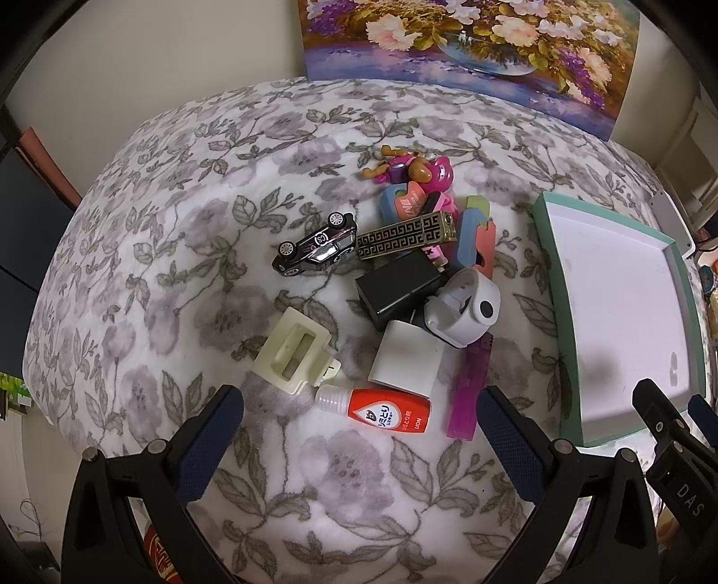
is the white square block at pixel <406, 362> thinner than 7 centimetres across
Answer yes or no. yes
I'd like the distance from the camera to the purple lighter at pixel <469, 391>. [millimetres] ~174 millimetres
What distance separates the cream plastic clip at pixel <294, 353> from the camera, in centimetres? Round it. ~19 centimetres
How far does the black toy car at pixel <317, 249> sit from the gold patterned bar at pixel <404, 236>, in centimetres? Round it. ~6 centimetres
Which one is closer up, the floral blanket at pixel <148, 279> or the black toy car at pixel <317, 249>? the black toy car
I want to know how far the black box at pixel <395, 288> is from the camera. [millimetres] ~171 millimetres
